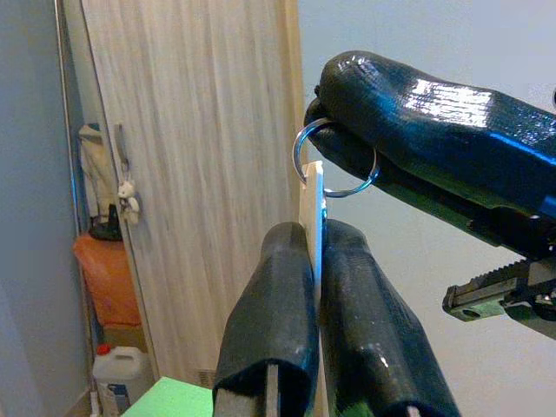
What is the distance between the camera and the thin pale key tag? Close to 8.6 cm.
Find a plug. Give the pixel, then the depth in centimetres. This image doesn't seem to have a plug in it.
Give the pixel coordinates of a light wood-grain door. (200, 175)
Point to the white plastic jug, then give the depth in centimetres. (122, 379), 98.4 cm
